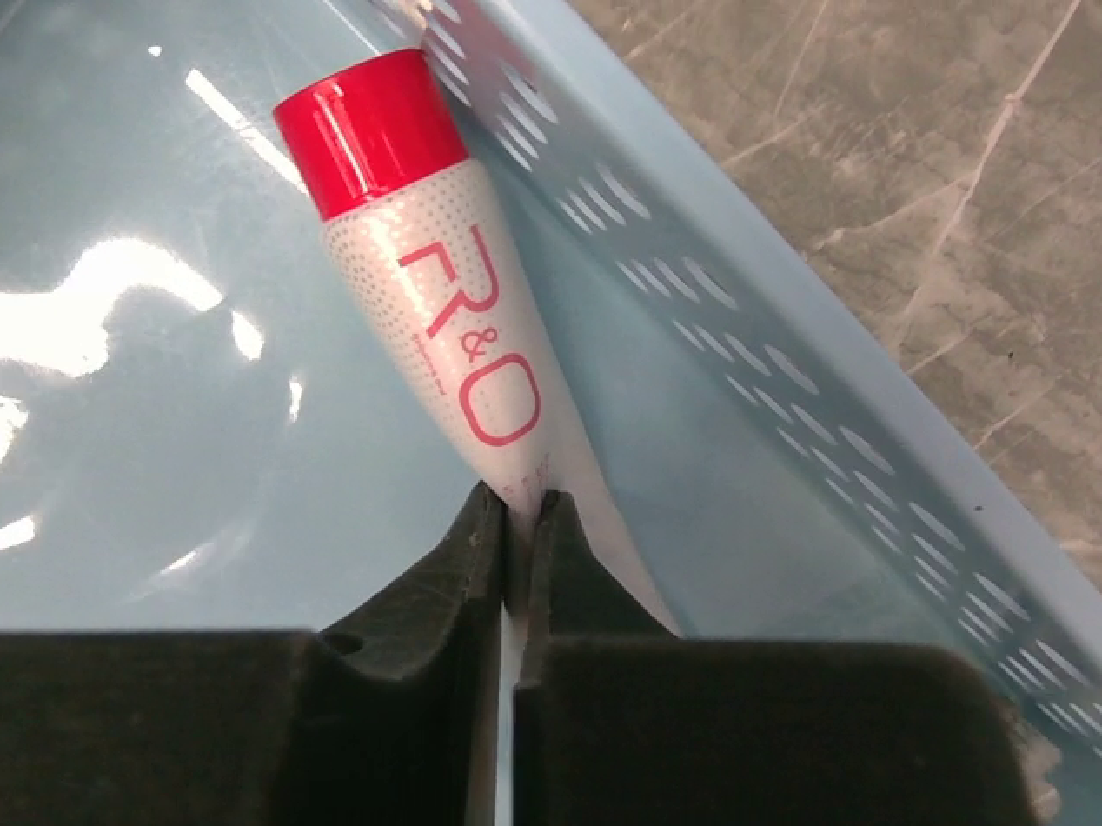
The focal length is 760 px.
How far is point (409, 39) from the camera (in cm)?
13.6
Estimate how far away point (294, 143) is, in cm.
12.2
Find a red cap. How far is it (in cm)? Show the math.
Location: (369, 131)
Edges: (295, 164), (440, 97)
Size in pixels = √((440 - 295)² + (164 - 97)²) = 160 px
Physical size ≈ 2.6 cm
Depth = focal length · physical size / size in pixels = 760 · 2.6 / 160 = 12.3 cm
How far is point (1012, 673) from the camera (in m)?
0.156
